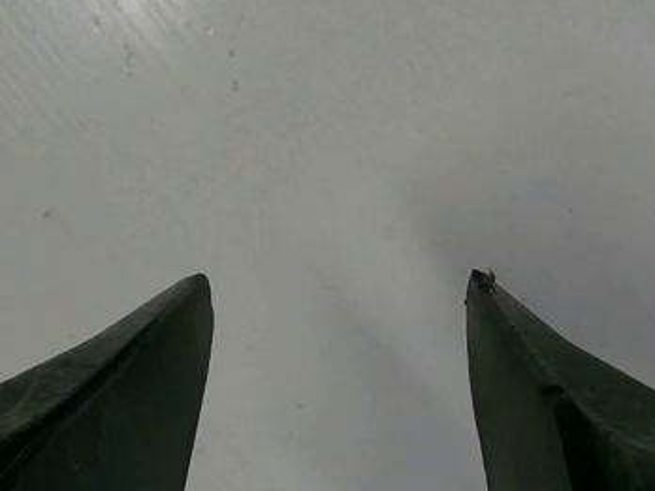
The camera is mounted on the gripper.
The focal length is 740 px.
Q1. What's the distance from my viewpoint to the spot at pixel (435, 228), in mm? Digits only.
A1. 238

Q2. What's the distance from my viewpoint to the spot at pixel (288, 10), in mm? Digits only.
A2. 222

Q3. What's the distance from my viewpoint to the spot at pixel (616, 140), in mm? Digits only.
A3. 221

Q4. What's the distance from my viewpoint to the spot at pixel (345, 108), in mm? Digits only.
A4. 229

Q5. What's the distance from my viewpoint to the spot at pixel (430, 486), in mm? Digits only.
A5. 271

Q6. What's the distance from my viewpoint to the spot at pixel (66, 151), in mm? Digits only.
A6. 246

